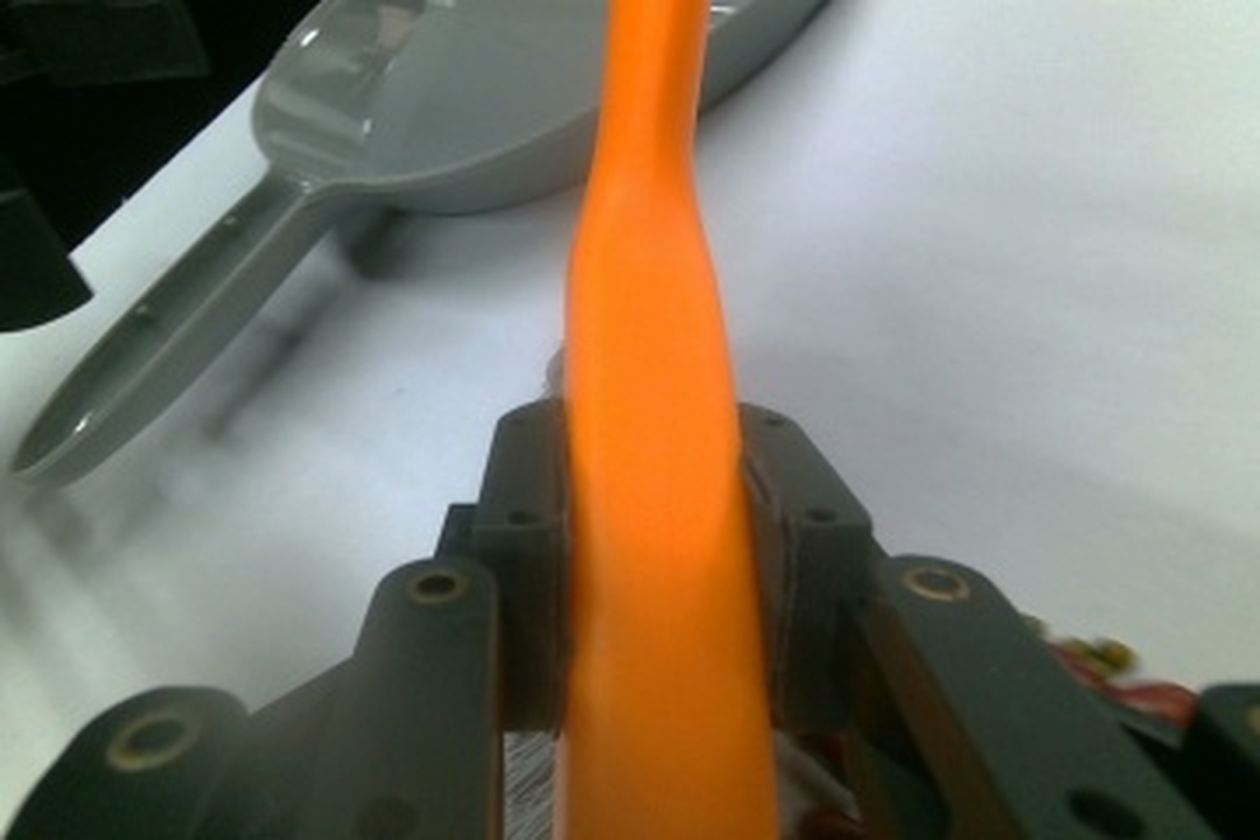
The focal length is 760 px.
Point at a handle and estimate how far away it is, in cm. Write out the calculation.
Position in the image: (169, 337)
Opposite edges: (28, 478), (318, 189)
Span in pixels = sqrt((318 - 28)**2 + (478 - 189)**2) = 409 px
True span ~ 10.0 cm
Depth = focal length * true span / span in pixels = 760 * 10.0 / 409 = 18.6 cm
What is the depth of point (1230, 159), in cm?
14.3
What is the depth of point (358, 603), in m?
0.172
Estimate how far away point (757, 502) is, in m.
0.082
